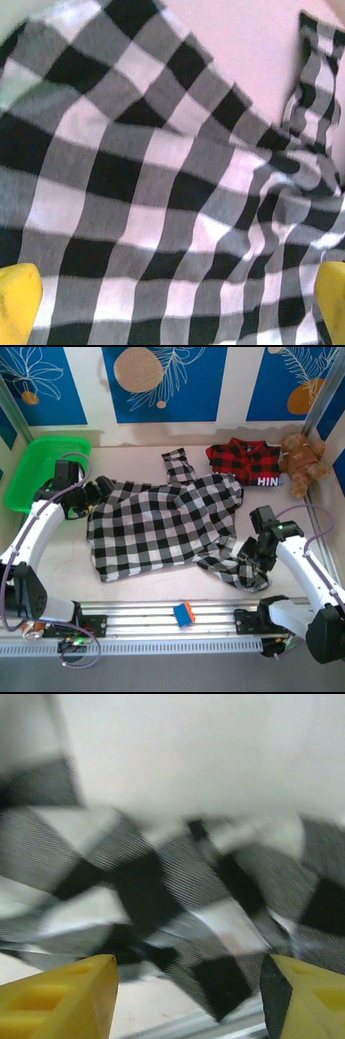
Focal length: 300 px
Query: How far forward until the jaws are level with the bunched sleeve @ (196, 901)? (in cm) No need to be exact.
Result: The forward distance from the fingertips along the gripper's axis to the bunched sleeve @ (196, 901) is 4 cm.
